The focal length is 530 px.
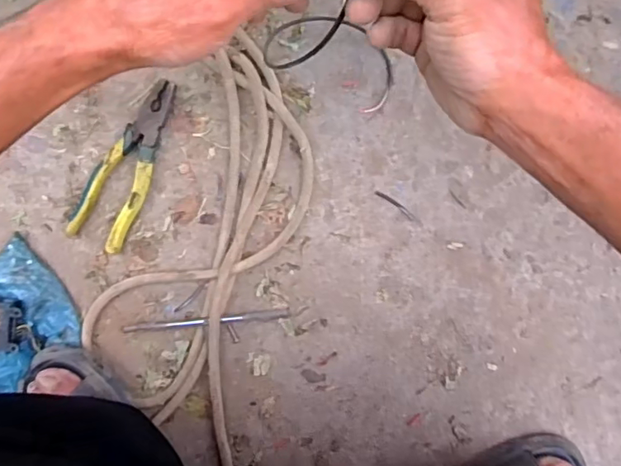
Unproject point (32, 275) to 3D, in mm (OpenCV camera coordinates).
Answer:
(-305, 47, 566)

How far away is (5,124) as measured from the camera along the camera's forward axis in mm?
246

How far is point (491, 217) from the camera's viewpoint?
591 mm

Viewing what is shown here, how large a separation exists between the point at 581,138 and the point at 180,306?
44.8 centimetres

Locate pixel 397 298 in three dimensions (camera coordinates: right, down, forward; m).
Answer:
(0.097, 0.073, 0.600)

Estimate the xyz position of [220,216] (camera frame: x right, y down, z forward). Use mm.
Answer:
(-100, -18, 584)

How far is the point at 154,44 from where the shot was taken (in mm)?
253

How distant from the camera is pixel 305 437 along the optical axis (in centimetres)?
60.8

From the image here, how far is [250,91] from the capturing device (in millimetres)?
565

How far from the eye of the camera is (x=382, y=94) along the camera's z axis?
0.58 meters

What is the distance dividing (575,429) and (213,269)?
44.2 centimetres

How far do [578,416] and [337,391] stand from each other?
10.63 inches

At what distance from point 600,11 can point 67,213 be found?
0.61 metres

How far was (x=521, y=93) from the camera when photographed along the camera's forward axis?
27.0 cm

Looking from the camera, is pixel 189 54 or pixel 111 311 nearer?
pixel 189 54

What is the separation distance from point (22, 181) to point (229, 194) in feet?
0.77

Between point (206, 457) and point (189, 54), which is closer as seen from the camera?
point (189, 54)

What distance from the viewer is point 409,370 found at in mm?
603

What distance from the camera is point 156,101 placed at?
56.2 centimetres

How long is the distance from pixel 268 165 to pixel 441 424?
0.35 m

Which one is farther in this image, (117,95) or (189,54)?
(117,95)
